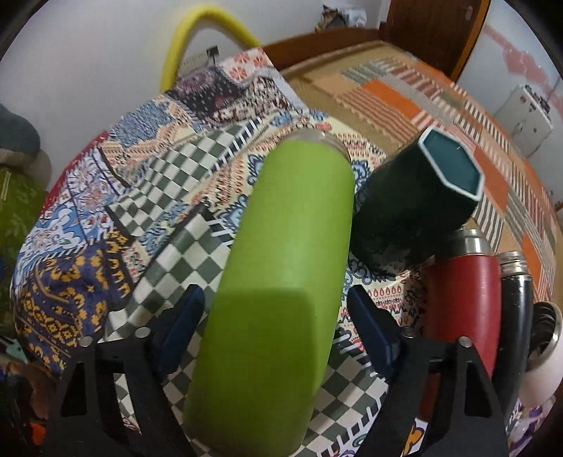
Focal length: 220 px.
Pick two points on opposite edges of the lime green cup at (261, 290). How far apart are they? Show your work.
Real size: about 5.5 cm
Opposite edges: (220, 279), (338, 311)
Size in pixels = sqrt((338 - 220)^2 + (311 - 279)^2) = 122 px
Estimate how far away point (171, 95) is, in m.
0.337
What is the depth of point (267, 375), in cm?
6.9
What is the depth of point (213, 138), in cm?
21.0
